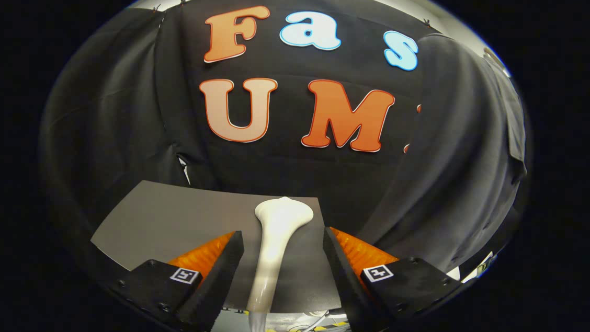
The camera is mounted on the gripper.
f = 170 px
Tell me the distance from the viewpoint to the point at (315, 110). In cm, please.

66.8

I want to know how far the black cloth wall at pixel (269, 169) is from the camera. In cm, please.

84.7

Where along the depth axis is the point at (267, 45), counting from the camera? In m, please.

0.509

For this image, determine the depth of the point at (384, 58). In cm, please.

51.6

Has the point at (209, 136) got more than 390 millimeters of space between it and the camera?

Yes

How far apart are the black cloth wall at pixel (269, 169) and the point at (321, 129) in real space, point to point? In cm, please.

34.6

